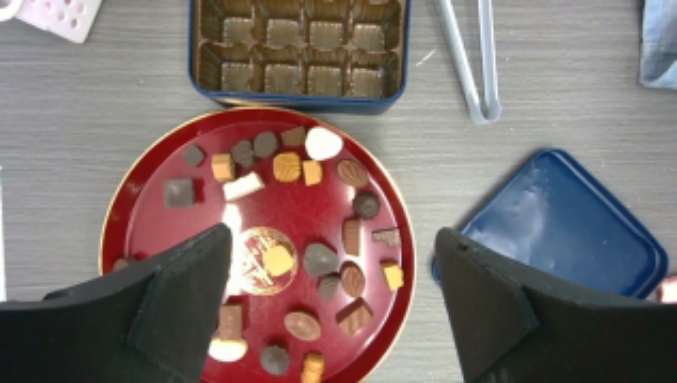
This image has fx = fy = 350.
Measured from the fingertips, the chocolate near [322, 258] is 7.3 in away.
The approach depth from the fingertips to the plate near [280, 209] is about 5.1 in.
